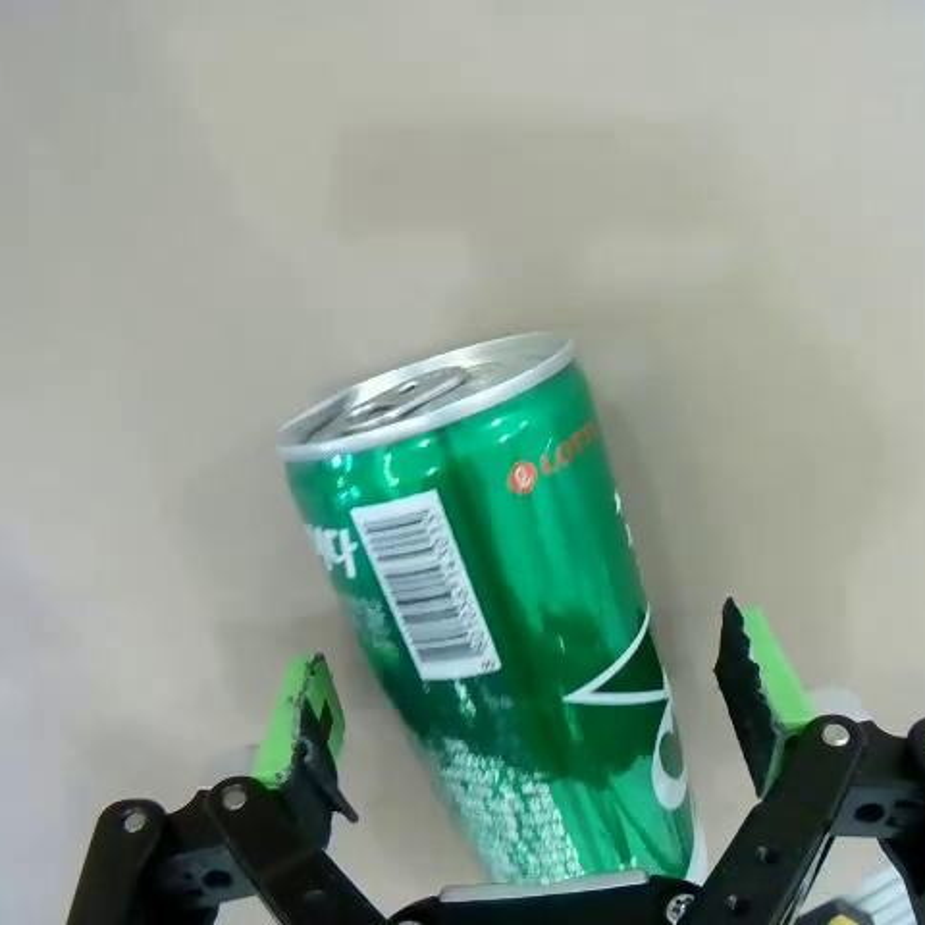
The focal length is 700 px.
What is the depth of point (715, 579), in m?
0.156
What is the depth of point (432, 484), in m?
0.099
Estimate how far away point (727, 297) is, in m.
0.136
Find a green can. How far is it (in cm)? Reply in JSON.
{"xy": [492, 636], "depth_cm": 10.5}
